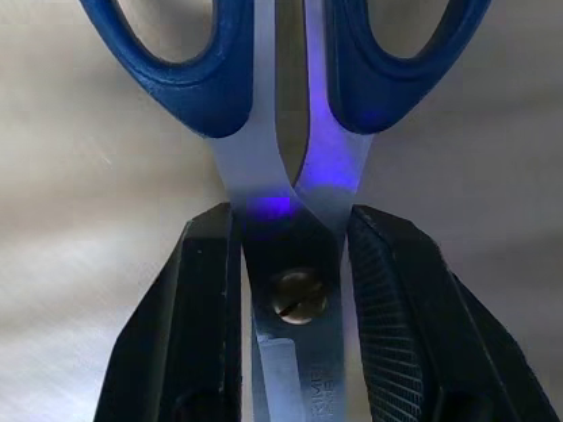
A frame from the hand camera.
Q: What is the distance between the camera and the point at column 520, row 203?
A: It's 128 millimetres away.
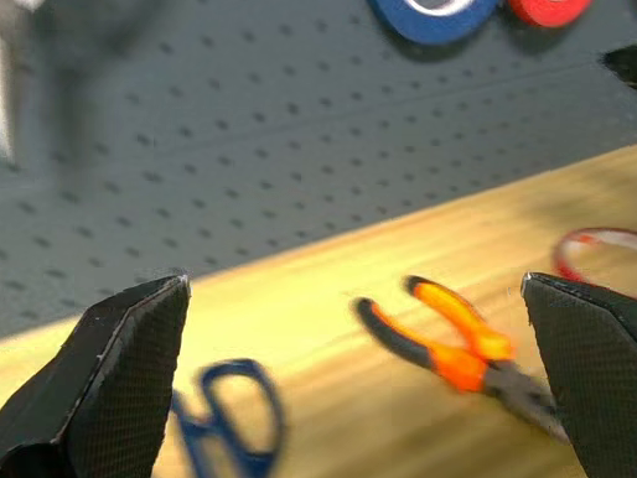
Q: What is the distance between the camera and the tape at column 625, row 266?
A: It's 349 millimetres away.
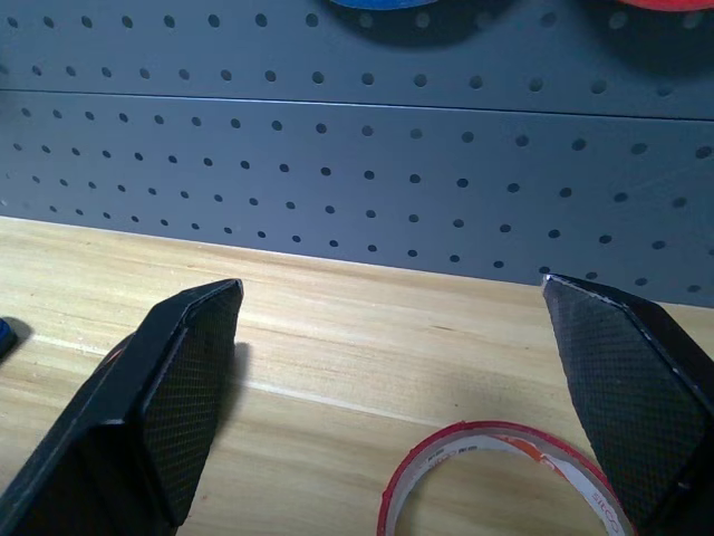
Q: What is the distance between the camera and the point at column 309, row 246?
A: It's 292 millimetres away.
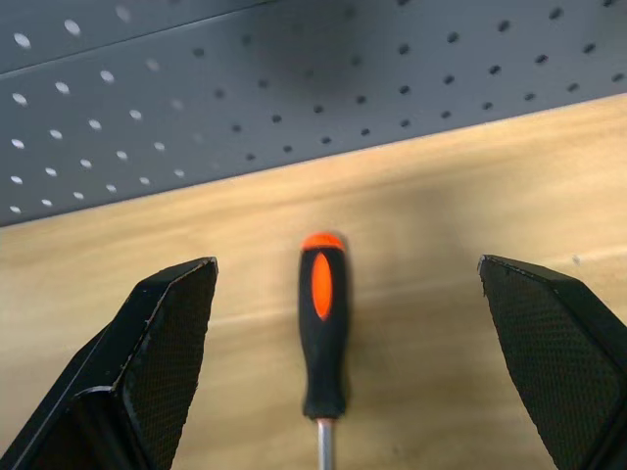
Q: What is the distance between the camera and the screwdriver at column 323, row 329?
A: It's 187 millimetres away.
